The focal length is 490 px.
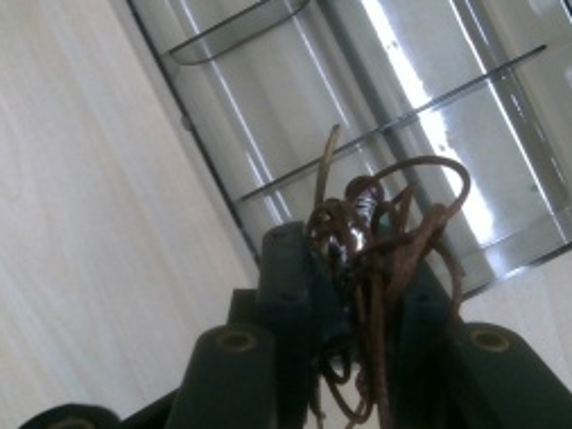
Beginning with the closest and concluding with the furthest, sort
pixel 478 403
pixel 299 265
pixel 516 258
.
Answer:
pixel 478 403 < pixel 299 265 < pixel 516 258

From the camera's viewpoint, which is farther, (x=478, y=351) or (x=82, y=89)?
(x=82, y=89)

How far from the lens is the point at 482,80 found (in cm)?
19.4

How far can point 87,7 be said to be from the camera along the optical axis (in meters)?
0.206

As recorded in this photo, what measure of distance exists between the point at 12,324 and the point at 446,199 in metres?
0.194

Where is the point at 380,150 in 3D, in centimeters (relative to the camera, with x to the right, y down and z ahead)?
(3.8, -2.6, 20.0)

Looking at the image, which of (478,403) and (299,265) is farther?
(299,265)

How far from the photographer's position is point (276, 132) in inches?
7.97

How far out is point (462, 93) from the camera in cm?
19.7

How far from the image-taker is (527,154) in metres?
0.197

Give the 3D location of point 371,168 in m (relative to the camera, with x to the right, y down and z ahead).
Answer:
(0.035, -0.019, 0.201)

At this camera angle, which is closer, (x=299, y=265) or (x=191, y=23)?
(x=299, y=265)

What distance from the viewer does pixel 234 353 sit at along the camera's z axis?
71 millimetres

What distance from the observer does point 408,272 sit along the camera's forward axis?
8.5cm

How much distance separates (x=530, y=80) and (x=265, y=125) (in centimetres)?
10.7

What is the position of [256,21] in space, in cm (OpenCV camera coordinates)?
(-1.2, -7.7, 19.9)

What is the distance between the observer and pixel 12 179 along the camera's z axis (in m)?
0.211

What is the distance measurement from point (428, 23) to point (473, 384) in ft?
0.552

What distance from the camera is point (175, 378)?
8.25 inches

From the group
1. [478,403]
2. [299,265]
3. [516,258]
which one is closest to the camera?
[478,403]

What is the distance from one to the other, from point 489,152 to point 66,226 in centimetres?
17.9

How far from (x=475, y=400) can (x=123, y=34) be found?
0.646ft

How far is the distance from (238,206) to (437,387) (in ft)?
0.456
